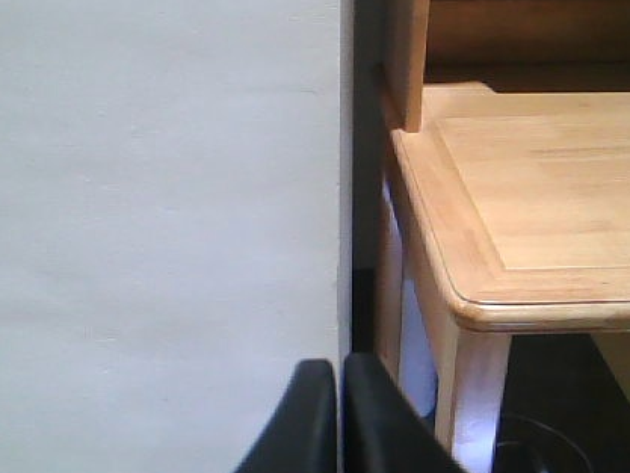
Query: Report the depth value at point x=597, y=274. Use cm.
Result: Roughly 51.5 cm.
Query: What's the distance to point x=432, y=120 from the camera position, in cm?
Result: Maybe 77.1 cm.
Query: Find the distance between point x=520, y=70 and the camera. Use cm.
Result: About 90.7 cm.
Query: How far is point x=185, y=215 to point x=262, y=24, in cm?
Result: 21.3 cm or so.
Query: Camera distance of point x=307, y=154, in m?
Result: Around 0.742 m.
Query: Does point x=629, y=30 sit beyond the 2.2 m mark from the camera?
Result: nope
